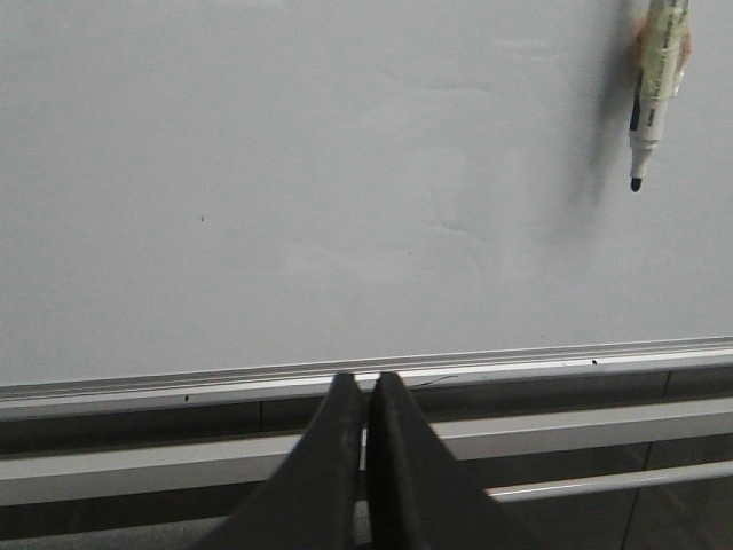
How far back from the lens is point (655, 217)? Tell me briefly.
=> Around 308 millimeters.
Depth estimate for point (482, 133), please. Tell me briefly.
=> About 272 millimeters from the camera.
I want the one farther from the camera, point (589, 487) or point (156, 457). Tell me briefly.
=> It would be point (589, 487).
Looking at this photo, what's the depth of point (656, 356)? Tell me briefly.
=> The depth is 345 millimeters.
